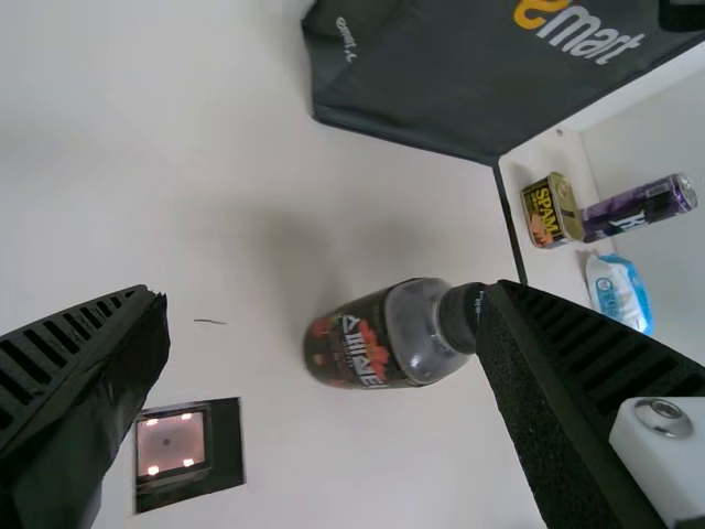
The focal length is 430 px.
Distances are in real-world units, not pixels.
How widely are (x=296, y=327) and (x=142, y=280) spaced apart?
0.407 ft

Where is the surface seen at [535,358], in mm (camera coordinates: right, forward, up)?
(36, 84, -20)

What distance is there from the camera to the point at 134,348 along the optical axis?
0.094 m

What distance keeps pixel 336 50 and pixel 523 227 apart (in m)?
0.356

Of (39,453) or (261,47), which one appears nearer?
(39,453)

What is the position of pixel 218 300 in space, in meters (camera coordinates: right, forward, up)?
(-0.102, 0.327, -0.032)

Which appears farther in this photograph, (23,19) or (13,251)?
(23,19)

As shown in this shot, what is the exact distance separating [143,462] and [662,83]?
2.909 feet

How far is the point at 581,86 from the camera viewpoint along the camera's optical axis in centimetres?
45.6

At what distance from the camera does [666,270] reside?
702 mm

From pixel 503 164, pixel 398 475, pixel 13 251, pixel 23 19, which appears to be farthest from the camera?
pixel 503 164

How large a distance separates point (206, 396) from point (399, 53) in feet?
1.069

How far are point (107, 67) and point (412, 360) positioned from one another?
0.315 metres

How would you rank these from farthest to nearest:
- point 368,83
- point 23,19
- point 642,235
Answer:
point 642,235 → point 368,83 → point 23,19

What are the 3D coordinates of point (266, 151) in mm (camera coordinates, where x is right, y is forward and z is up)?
(-79, 390, 96)

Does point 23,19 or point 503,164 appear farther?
point 503,164

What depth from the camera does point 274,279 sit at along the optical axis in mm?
359

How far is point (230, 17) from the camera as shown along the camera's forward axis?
41.0 cm

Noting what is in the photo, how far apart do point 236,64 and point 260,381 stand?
0.286 m

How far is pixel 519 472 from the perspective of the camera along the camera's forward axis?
0.461m

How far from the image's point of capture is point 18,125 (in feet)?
0.929

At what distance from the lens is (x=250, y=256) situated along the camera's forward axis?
35.3 cm

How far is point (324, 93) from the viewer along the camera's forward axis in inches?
16.77
